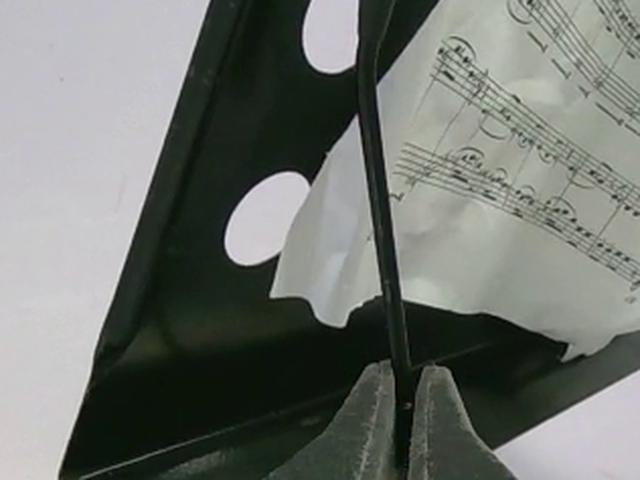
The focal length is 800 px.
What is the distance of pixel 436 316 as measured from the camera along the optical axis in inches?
10.37

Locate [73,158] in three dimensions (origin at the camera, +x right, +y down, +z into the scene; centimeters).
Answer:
(-16.9, -5.6, 59.0)

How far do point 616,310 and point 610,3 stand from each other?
11.2cm

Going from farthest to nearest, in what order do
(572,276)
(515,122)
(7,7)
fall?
1. (7,7)
2. (572,276)
3. (515,122)

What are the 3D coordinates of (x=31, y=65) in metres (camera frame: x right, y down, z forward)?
(-0.182, -0.110, 0.547)

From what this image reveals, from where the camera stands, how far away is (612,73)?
0.235 m

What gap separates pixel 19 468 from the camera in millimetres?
666

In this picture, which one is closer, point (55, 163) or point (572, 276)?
point (572, 276)

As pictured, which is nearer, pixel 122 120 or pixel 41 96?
pixel 41 96

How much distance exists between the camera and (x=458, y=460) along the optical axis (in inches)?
3.69

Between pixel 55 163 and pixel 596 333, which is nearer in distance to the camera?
pixel 596 333

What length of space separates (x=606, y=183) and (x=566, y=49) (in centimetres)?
5.3

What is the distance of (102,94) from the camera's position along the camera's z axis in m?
0.582

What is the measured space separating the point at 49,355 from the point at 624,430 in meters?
0.623

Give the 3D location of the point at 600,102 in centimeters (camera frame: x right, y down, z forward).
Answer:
(8.7, -4.3, 23.9)

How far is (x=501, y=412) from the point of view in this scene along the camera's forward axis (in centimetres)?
27.1

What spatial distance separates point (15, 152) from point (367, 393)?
0.490 meters

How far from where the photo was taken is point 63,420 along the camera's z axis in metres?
0.677

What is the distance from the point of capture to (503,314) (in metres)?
0.272

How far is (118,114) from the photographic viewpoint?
1.956 feet

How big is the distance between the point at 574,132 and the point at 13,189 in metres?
0.435

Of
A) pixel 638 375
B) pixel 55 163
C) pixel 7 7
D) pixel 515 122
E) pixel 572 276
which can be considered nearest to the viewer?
pixel 515 122

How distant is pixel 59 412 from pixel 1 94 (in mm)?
263
